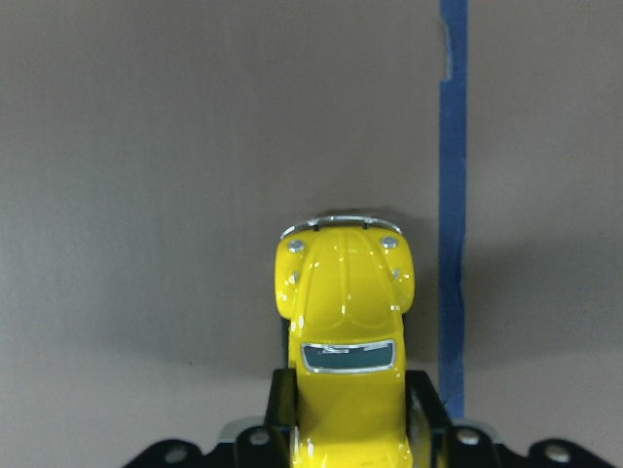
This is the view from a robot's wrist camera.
Estimate the distance from the camera to the spot at x=608, y=66. Round it.
Answer:
16 centimetres
what is distance between the spot at x=375, y=300 and the car @ x=347, y=292
Round it.
Answer:
1 centimetre
